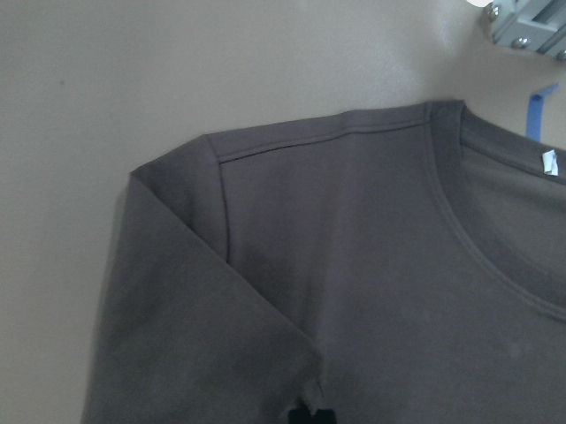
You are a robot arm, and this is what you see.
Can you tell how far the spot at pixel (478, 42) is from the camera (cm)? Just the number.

26.8

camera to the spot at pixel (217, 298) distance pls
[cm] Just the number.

19.0

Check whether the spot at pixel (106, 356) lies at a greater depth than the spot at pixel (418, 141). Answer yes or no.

No

